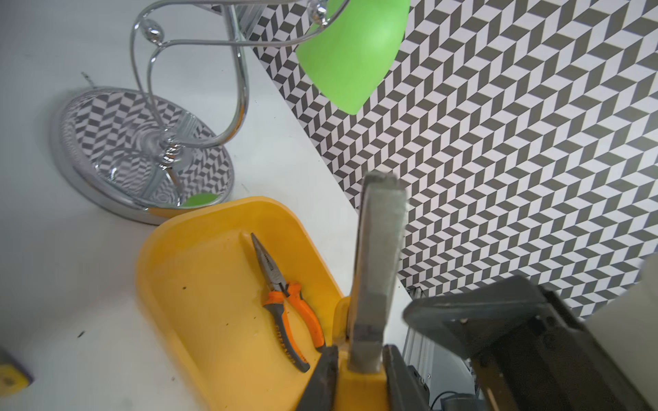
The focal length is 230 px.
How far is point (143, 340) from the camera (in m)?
0.191
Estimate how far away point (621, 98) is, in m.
0.365
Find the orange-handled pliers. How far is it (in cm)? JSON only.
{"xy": [282, 290], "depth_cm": 28.6}
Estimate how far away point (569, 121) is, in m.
0.398
